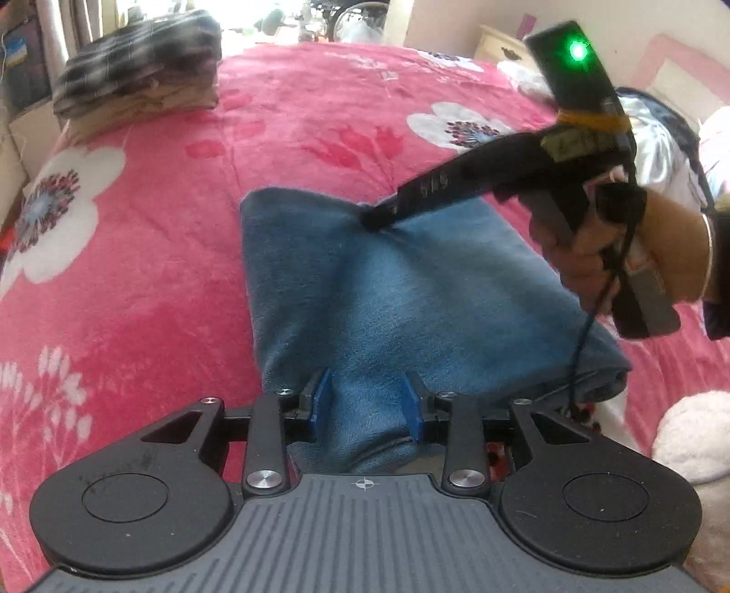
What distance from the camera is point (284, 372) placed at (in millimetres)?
149

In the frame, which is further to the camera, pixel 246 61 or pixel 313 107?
pixel 246 61

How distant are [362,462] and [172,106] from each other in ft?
1.559

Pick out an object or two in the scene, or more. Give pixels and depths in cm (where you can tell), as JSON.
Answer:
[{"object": "blue cloth", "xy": [411, 297], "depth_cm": 18.0}, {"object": "crumpled laundry", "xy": [662, 137]}]

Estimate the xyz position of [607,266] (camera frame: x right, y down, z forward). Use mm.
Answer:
(138, -20, 161)

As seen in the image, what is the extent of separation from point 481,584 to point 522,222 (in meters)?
0.357

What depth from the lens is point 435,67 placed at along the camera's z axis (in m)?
0.618

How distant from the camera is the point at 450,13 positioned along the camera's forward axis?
3.995 ft

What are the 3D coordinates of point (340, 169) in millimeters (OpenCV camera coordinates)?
(-27, -135, 331)

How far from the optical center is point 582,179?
0.150 m

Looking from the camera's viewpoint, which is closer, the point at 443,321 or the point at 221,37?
the point at 443,321

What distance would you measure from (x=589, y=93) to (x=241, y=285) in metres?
0.256

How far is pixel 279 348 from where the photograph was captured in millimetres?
154

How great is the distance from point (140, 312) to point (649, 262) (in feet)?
1.079

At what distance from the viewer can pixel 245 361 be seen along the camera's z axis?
203 mm

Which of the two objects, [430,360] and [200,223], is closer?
[430,360]

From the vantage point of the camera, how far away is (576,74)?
132 millimetres

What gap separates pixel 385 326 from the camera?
0.552 ft
